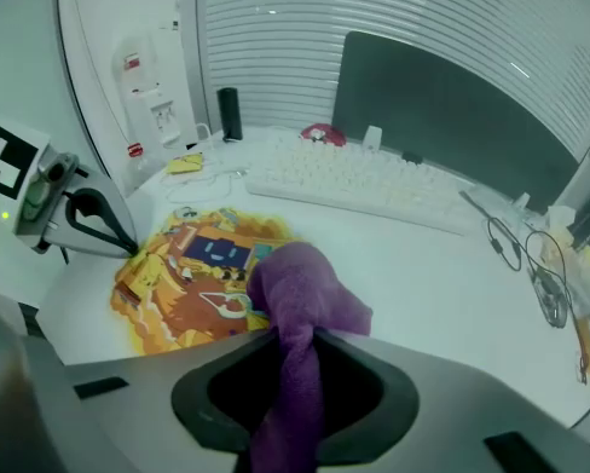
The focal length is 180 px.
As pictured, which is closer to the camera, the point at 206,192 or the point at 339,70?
the point at 206,192

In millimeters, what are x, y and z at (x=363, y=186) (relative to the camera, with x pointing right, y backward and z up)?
(100, -254, 73)

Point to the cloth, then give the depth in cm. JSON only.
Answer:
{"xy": [301, 290], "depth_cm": 11.3}

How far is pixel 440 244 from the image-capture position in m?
0.224

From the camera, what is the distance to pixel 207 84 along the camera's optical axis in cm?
41.3

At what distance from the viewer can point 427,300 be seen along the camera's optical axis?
0.552 feet

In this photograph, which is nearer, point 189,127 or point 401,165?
point 401,165

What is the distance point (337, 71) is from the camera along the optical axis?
349 millimetres

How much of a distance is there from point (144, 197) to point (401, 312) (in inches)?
15.59

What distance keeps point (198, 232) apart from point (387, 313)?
229 mm

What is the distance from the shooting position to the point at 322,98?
16.00 inches

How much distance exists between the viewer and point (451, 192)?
0.871 feet

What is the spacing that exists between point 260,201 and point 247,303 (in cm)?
14.7

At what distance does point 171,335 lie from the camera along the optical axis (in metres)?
0.132

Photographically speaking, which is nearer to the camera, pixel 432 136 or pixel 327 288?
pixel 327 288

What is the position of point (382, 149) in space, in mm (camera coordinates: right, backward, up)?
(223, -415, 222)

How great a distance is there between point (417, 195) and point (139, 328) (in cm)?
39.2

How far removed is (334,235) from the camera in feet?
0.729
